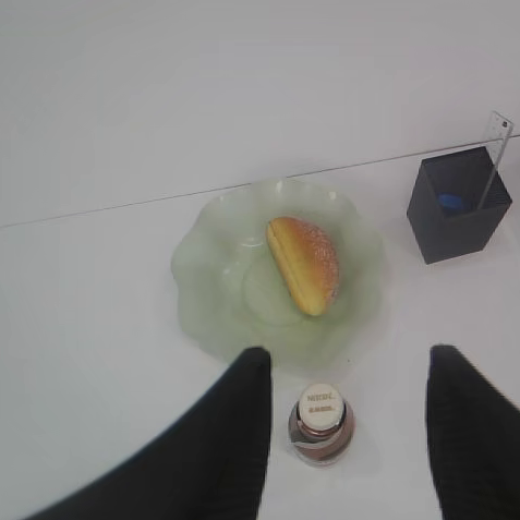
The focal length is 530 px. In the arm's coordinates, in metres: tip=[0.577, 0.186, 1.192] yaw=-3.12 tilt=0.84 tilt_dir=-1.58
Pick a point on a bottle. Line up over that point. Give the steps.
Bottle: pixel (321, 420)
Where the gripper would land: (325, 485)
Gap right in the image ≈ -0.006 m
Gap up in the image ≈ 0.034 m
Image right, in the arm's axes = (cos(yaw), sin(yaw)) = (cos(-3.12), sin(-3.12)) = (-1.000, -0.022)
Image up, in the arm's axes = (-sin(yaw), cos(yaw)) = (0.022, -1.000)
Move = gap right × image right + gap up × image up = -0.006 × (-1.000, -0.022) + 0.034 × (0.022, -1.000) = (0.007, -0.034) m
Goal = tip + move = (0.577, 0.186) + (0.007, -0.034) = (0.584, 0.152) m
Distance to move = √(0.007² + (-0.034)²) = 0.035 m
Lined up before the move (within 0.02 m)? 0.035 ≥ 0.02, so no
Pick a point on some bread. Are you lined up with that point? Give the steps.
Bread: pixel (303, 251)
Where the gripper would land: (325, 485)
Gap right in the image ≈ -0.027 m
Gap up in the image ≈ 0.213 m
Image right, in the arm's axes = (cos(yaw), sin(yaw)) = (cos(-3.12), sin(-3.12)) = (-1.000, -0.022)
Image up, in the arm's axes = (-sin(yaw), cos(yaw)) = (0.022, -1.000)
Move = gap right × image right + gap up × image up = -0.027 × (-1.000, -0.022) + 0.213 × (0.022, -1.000) = (0.032, -0.212) m
Goal = tip + move = (0.577, 0.186) + (0.032, -0.212) = (0.609, -0.026) m
Distance to move = √(0.032² + (-0.212)²) = 0.214 m
Lined up (within 0.02 m)? 0.214 ≥ 0.02, so no
